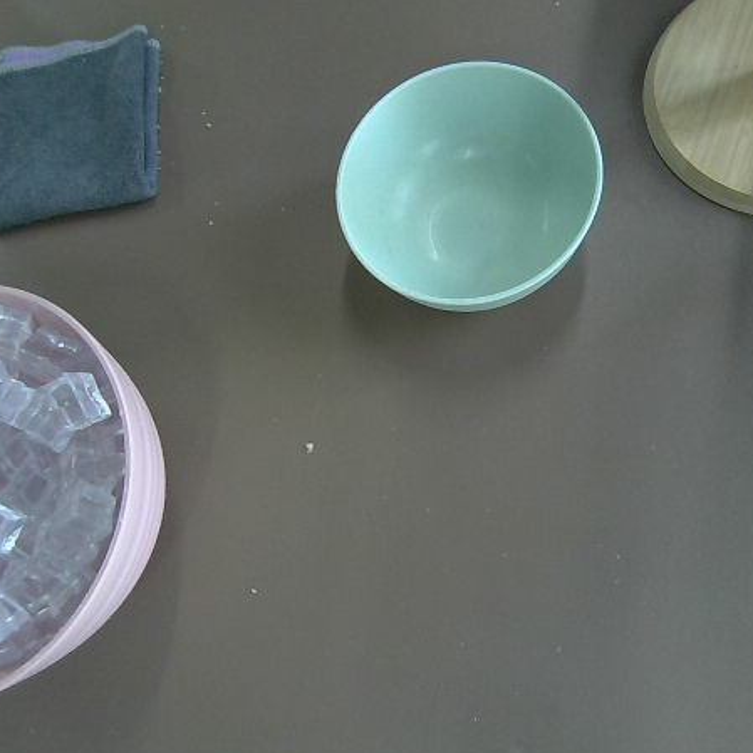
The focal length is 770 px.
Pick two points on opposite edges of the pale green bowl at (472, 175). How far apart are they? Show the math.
Actual span ≈ 13.3 cm
Opposite edges: (378, 276), (564, 90)
Apparent span = √((564 − 378)² + (276 − 90)²) = 263 px
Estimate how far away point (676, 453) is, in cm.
39.6
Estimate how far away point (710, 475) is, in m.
0.391
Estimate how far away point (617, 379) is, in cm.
41.0
